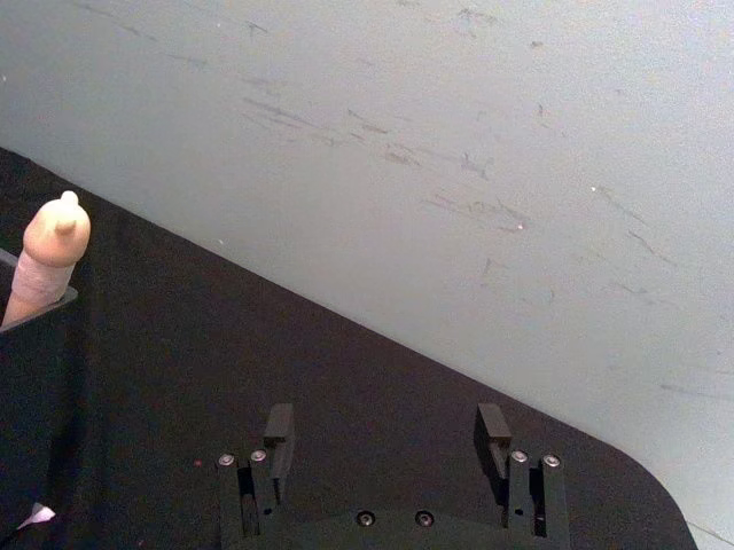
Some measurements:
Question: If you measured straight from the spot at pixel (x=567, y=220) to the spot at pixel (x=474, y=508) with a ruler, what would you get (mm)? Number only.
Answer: 235

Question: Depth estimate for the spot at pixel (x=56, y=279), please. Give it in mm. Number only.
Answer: 146

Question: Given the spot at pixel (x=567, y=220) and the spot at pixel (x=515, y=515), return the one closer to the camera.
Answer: spot at pixel (x=515, y=515)

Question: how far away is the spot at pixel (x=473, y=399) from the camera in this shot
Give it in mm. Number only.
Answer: 408

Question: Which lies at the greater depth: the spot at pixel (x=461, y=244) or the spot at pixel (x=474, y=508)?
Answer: spot at pixel (x=461, y=244)

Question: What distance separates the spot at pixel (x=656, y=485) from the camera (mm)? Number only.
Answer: 395

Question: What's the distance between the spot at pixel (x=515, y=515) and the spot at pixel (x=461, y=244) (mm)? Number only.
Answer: 303

